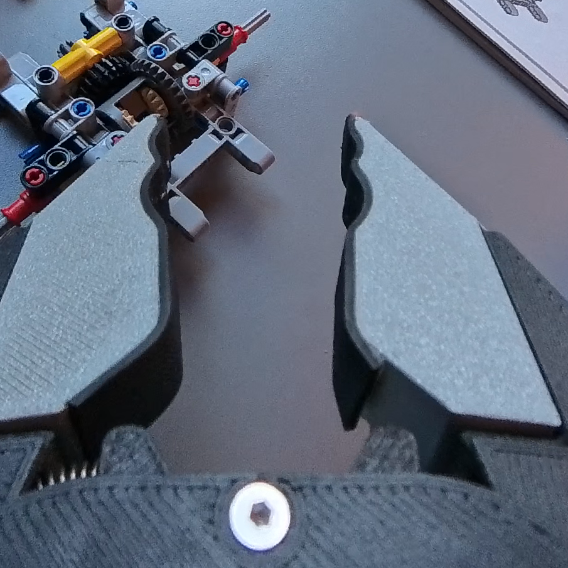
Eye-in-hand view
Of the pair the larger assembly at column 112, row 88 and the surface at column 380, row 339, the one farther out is the larger assembly at column 112, row 88.
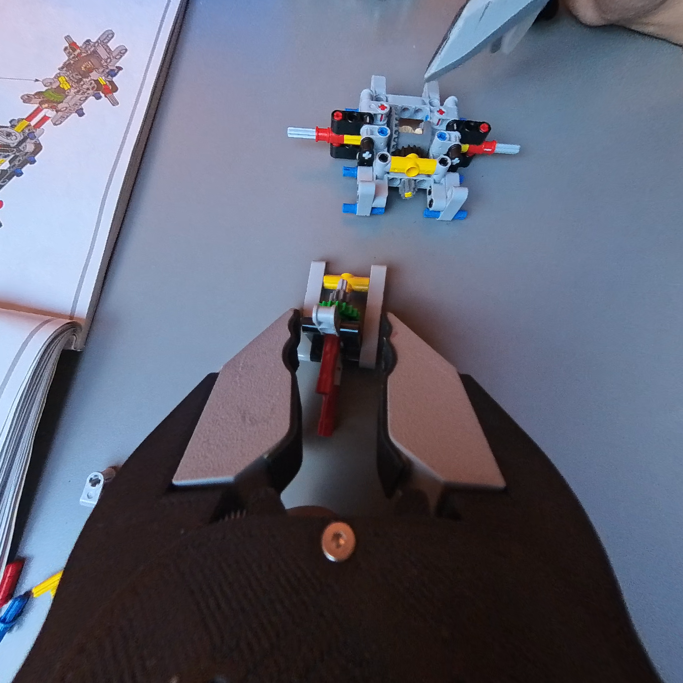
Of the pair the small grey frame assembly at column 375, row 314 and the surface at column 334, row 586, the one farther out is the small grey frame assembly at column 375, row 314.
